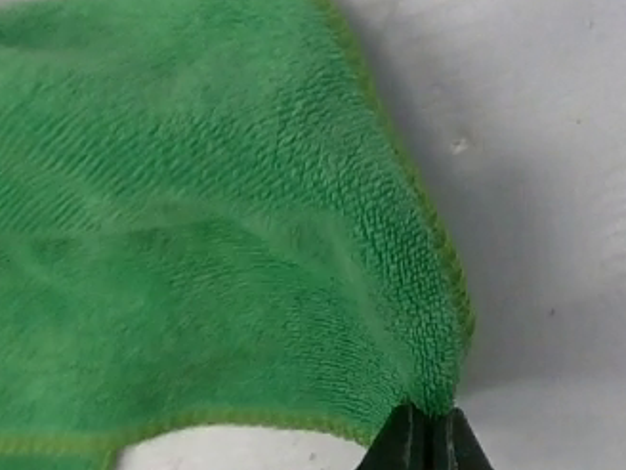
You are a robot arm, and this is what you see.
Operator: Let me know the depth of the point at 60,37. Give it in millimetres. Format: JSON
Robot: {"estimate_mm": 149}
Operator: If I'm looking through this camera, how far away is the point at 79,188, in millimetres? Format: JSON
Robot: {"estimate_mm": 142}
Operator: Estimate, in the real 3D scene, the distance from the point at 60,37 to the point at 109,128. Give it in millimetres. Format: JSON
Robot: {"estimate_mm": 25}
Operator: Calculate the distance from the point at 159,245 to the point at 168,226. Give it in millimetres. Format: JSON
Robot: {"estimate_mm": 5}
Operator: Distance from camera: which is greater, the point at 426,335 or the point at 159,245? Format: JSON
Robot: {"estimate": "point at 159,245"}
